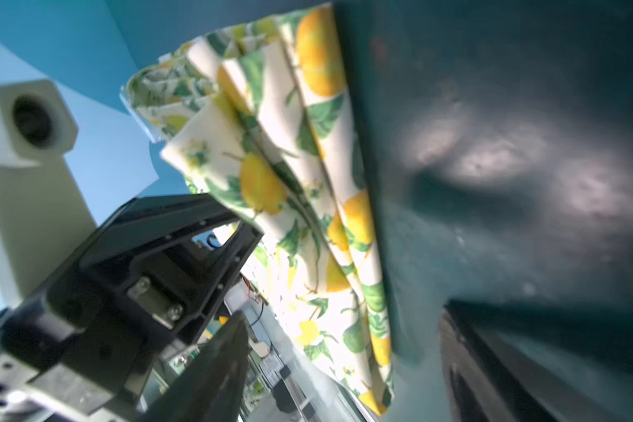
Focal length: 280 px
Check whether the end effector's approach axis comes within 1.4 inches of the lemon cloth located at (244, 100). No
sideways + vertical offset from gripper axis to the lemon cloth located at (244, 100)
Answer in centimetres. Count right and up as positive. (-3.0, 6.9)
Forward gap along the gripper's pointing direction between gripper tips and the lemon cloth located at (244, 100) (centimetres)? 2.7
